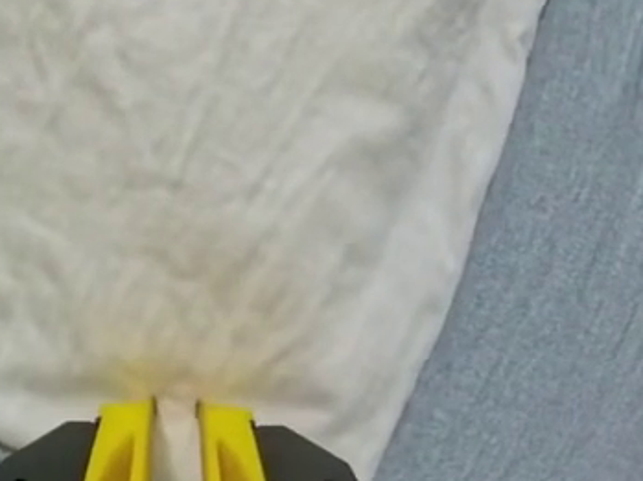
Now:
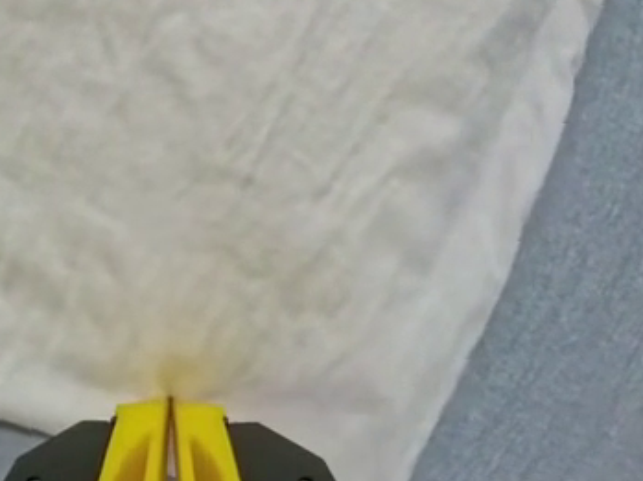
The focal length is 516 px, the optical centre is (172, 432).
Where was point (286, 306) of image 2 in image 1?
[223, 307]
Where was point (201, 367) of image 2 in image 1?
[142, 369]
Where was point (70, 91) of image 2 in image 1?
[8, 111]
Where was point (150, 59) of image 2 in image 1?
[79, 75]
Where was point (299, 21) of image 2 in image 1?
[222, 24]
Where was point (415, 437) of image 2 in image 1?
[371, 437]
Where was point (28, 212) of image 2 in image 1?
out of view
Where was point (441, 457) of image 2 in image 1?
[407, 459]
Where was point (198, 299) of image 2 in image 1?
[135, 303]
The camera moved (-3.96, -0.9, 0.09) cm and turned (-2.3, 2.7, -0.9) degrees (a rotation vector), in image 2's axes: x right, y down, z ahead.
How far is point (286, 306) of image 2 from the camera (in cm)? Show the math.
Same point in image 1: (223, 307)
Lens distortion: small
With the camera's turn undone = (223, 307) rotated by (2.3, -2.7, 0.9) degrees = (201, 286)
Shift in x = 201 - 286 = -85 px
Pixels from centre = 201 - 172 = 29 px
Depth = (focal length · move right - pixels from centre · move ahead) / shift = (516 · (-3.96) - 29 · 0.09) / (-85) = (-2043.36 - 2.61) / (-85) = -2045.97 / (-85) = 24.1 cm
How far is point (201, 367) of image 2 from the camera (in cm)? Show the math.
Same point in image 1: (142, 369)
Lens distortion: small
With the camera's turn undone = (142, 369) rotated by (2.3, -2.7, 0.9) degrees = (118, 347)
Shift in x = 118 - 201 = -83 px
Pixels from centre = 118 - 172 = -54 px
Depth = (focal length · move right - pixels from centre · move ahead) / shift = (516 · (-3.96) - (-54) · 0.09) / (-83) = (-2043.36 - (-4.86)) / (-83) = -2038.5 / (-83) = 24.6 cm
